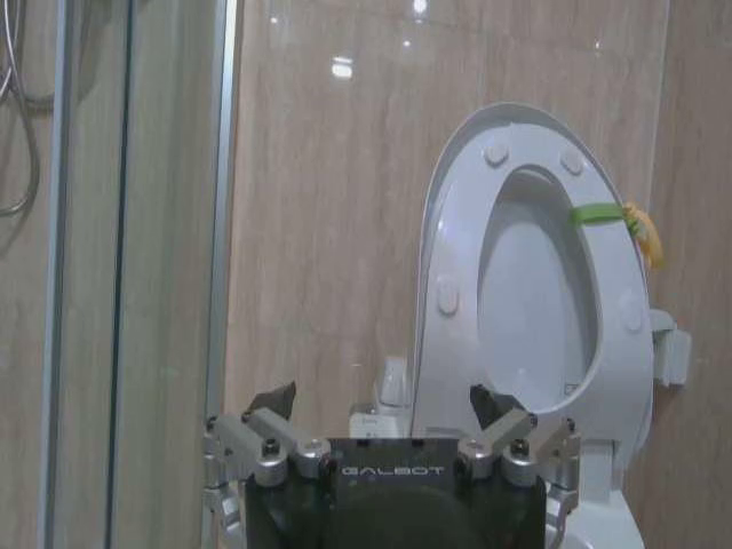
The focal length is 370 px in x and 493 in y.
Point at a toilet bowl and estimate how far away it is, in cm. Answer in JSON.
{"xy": [534, 313], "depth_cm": 65.2}
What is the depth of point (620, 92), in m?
0.933
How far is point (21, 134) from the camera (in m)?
0.819
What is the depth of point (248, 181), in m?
0.893
